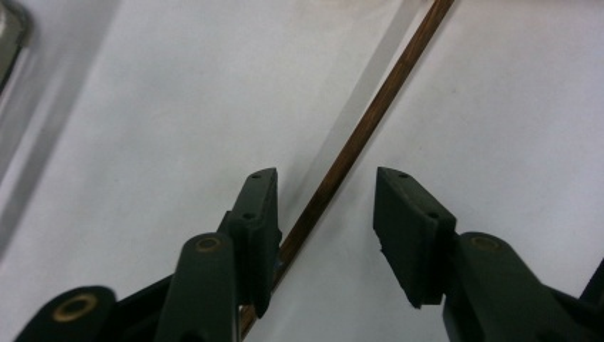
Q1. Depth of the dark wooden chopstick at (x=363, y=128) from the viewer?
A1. 12.1 cm.

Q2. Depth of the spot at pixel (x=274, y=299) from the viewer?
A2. 12.7 cm.

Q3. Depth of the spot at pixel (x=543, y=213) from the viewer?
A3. 12.6 cm.

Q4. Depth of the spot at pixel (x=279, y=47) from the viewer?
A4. 12.1 cm.

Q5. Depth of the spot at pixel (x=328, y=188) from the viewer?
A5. 12.1 cm.

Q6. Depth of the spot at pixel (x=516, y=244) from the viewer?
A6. 12.7 cm.

